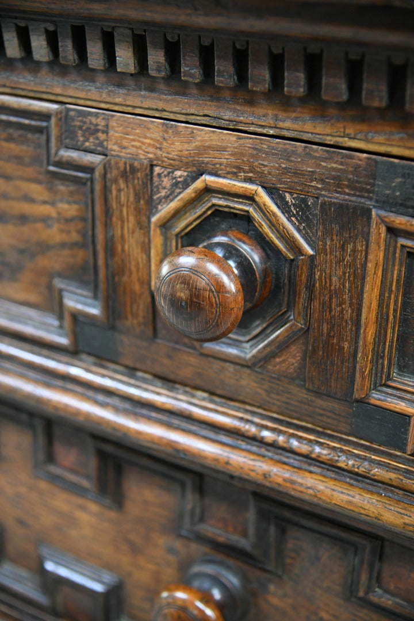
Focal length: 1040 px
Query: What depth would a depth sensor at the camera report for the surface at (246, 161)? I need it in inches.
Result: 19.7 inches
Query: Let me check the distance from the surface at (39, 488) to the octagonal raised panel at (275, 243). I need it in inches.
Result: 10.3 inches
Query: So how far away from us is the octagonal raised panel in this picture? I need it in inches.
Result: 19.9 inches
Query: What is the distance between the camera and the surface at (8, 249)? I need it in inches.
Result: 24.1 inches
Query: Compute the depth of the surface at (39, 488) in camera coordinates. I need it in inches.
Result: 26.3 inches
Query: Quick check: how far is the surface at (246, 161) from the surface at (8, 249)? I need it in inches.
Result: 7.1 inches
